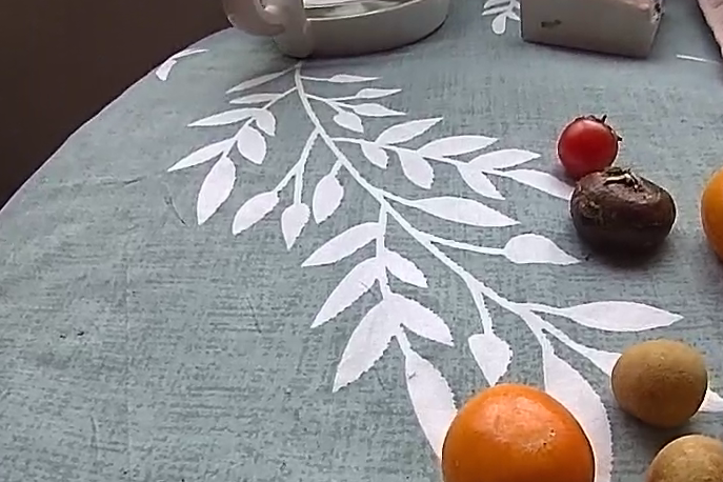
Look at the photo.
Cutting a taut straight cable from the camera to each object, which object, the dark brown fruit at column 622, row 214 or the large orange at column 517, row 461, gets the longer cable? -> The dark brown fruit
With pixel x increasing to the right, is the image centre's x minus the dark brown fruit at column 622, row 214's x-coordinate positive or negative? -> Negative
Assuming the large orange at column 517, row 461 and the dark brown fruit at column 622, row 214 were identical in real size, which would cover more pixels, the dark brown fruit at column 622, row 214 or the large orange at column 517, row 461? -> The large orange
